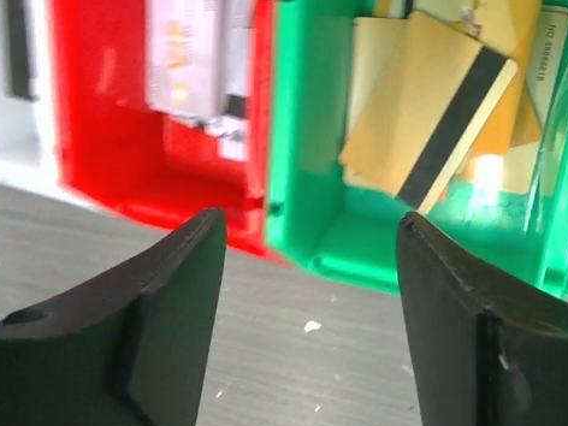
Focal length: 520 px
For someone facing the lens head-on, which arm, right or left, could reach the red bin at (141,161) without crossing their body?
Right
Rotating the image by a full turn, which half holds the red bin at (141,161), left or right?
Left
